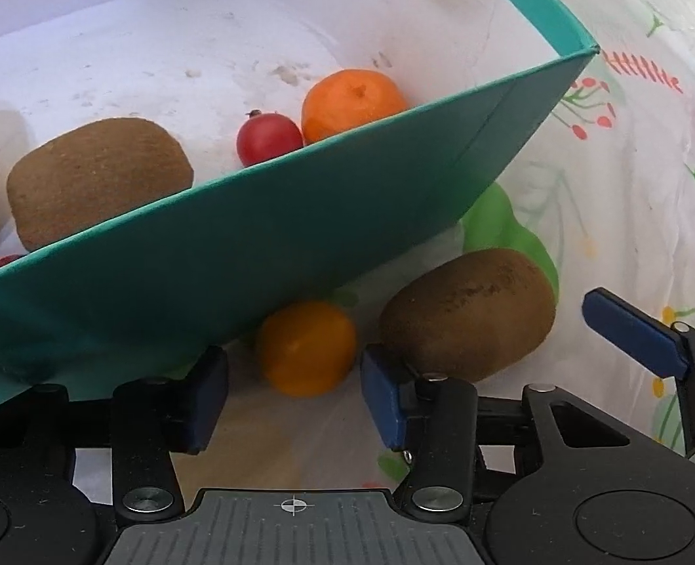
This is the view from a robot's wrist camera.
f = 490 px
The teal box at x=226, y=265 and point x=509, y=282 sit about 0.11 m from each other.
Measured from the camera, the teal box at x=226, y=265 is 0.10 m away.
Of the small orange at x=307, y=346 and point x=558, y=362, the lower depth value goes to the small orange at x=307, y=346.
